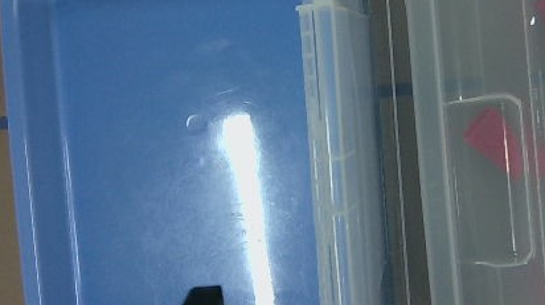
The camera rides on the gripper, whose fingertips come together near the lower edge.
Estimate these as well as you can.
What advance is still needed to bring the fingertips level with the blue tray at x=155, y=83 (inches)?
about 12.8 inches
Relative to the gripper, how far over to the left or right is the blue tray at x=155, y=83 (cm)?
left: 17.4 centimetres
